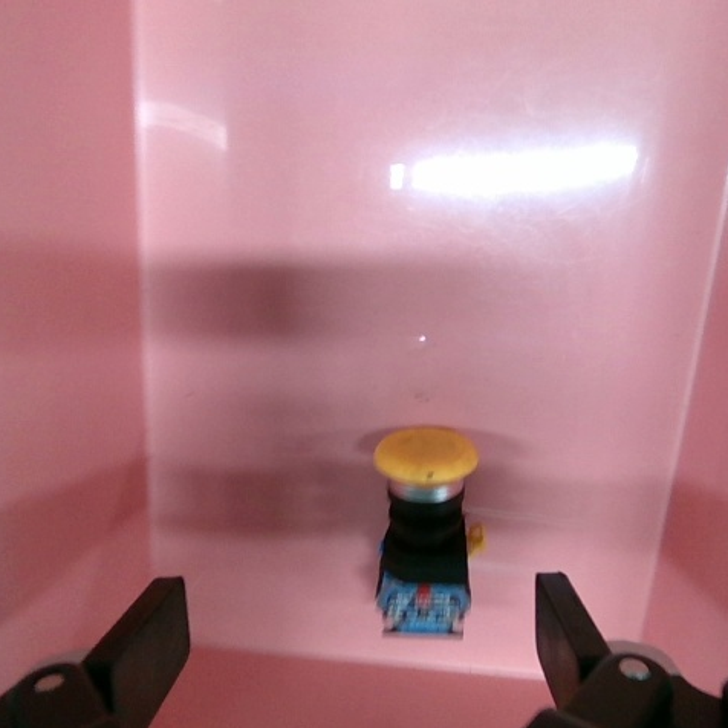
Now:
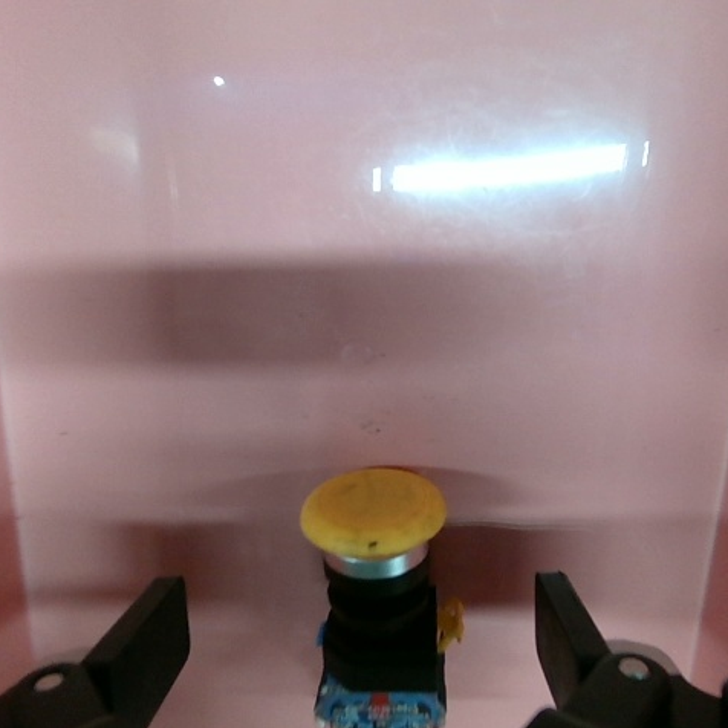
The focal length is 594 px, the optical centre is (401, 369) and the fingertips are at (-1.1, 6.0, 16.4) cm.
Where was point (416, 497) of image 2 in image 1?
[457, 447]
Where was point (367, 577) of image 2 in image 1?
[419, 501]
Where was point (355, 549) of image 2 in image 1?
[417, 478]
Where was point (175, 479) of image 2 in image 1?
[272, 431]
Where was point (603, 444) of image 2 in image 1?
[591, 415]
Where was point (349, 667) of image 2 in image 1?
[402, 567]
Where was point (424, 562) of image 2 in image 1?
[460, 494]
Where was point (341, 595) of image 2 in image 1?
[399, 513]
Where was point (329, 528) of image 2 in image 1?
[398, 463]
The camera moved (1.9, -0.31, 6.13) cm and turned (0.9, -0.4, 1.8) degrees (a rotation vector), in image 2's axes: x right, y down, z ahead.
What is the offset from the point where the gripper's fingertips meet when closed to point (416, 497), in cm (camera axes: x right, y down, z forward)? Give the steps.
Same point in image 1: (457, 447)
Lens distortion: small
With the camera's turn undone = (457, 447) rotated by (-0.9, 0.4, -1.8) degrees = (464, 455)
Parallax in x = 464 - 416 = 48 px
Pixels from centre = 464 - 401 = 63 px
Depth = (focal length * move right - pixels from centre * move ahead) / parallax = (594 * 1.9 - 63 * 6.13) / 48 = (1128.6 - 386.19) / 48 = 742.41 / 48 = 15.5 cm
Right of the camera = (x - centre x) * depth / focal length = (416 - 401) * 15.5 / 594 = 0.4 cm
Down from the camera = (y - centre y) * depth / focal length = (497 - 369) * 15.5 / 594 = 3.3 cm
Offset = (right, down, depth) - fingertips = (0.4, 3.3, 15.5) - (-1.1, 6.0, 16.4) = (1.5, -2.7, -0.9) cm
Between the fingers? no
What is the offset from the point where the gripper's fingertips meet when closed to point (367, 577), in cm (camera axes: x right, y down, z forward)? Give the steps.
Same point in image 1: (419, 501)
Lens distortion: small
With the camera's turn undone = (419, 501) rotated by (-0.9, 0.4, -1.8) degrees = (428, 510)
Parallax in y = 510 - 577 = -67 px
Pixels from centre = 510 - 369 = 141 px
Depth = (focal length * move down - pixels from centre * move ahead) / parallax = (594 * (-0.31) - 141 * 6.13) / (-67) = (-184.14 - 864.33) / (-67) = -1048.47 / (-67) = 15.6 cm
Right of the camera = (x - centre x) * depth / focal length = (367 - 401) * 15.6 / 594 = -0.9 cm
Down from the camera = (y - centre y) * depth / focal length = (577 - 369) * 15.6 / 594 = 5.5 cm
Offset = (right, down, depth) - fingertips = (-0.9, 5.5, 15.6) - (-1.1, 6.0, 16.4) = (0.2, -0.5, -0.8) cm
Between the fingers? yes
